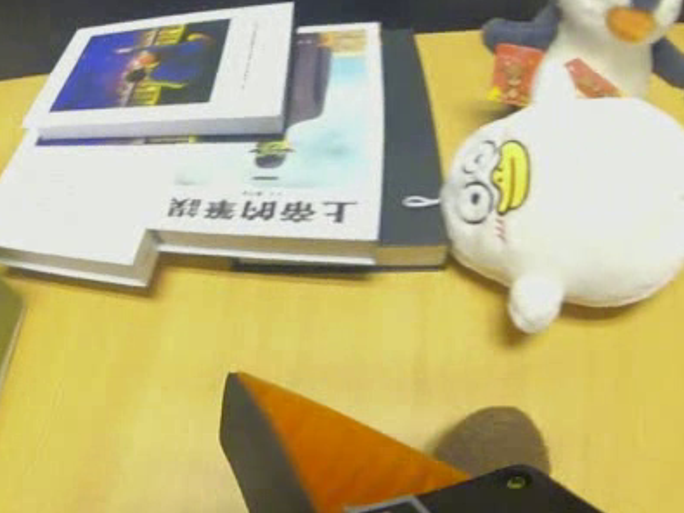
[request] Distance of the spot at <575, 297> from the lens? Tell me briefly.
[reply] Around 36.5 cm.
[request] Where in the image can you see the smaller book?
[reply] <167, 71>
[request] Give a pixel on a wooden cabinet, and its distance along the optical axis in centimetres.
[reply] I'd need a view that shows the wooden cabinet, and this one doesn't.
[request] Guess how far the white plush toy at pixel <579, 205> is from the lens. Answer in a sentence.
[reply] It's 33.7 cm away.
